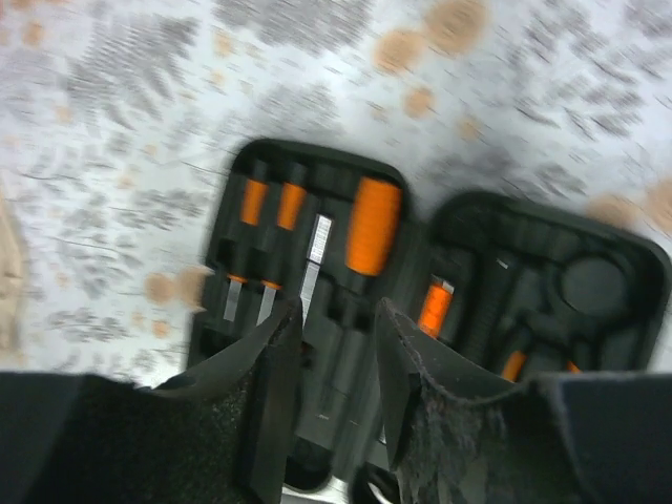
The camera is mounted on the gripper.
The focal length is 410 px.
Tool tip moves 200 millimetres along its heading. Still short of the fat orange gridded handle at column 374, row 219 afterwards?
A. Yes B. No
B
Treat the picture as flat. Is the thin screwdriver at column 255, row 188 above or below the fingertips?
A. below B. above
B
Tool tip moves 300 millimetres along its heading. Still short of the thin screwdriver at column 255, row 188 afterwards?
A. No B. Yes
A
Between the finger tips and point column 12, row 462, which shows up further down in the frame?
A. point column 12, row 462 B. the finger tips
A
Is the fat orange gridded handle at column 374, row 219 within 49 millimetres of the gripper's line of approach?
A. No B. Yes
A
